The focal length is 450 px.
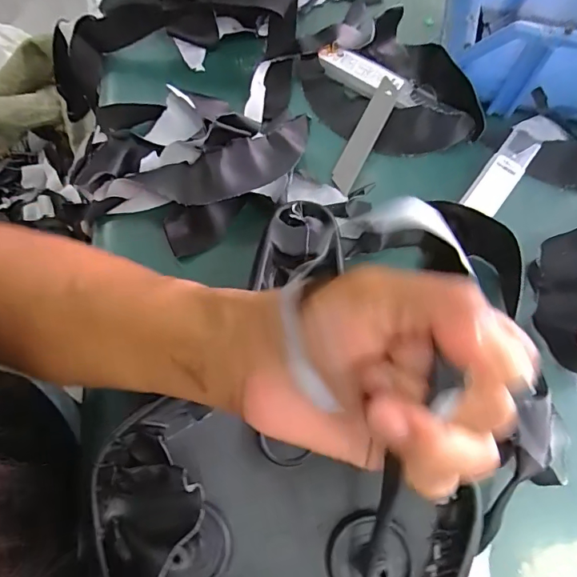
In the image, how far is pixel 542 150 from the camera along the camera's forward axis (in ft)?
1.139

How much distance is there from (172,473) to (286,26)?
368 millimetres

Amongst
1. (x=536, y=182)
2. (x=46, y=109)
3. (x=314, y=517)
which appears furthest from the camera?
(x=46, y=109)

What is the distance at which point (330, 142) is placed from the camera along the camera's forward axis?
0.352 metres

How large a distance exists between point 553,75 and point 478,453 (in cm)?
30.7

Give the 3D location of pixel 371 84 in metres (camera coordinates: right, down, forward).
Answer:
(0.067, -0.162, 0.363)

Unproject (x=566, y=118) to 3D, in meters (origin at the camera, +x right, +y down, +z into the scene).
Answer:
(0.224, -0.136, 0.363)

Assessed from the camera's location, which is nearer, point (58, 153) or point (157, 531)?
point (157, 531)

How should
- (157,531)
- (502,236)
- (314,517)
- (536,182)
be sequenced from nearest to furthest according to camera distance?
(157,531)
(314,517)
(502,236)
(536,182)

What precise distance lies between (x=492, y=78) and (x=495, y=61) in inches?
0.68

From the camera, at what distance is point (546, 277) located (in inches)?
12.07

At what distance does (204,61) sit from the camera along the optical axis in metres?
0.383

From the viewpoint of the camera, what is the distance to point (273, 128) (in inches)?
13.52

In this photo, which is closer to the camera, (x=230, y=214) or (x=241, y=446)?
(x=241, y=446)

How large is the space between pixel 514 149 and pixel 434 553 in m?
0.282

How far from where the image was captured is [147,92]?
37.2cm

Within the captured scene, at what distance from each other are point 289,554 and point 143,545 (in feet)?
0.242

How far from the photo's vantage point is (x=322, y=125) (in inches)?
14.18

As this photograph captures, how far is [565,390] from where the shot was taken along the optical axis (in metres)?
0.292

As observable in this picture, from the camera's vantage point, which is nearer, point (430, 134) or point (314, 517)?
point (314, 517)

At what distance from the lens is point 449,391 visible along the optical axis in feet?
0.455

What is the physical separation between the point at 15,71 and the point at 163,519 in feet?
2.774

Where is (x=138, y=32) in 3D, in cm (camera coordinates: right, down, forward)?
(-12.1, -20.7, 37.2)
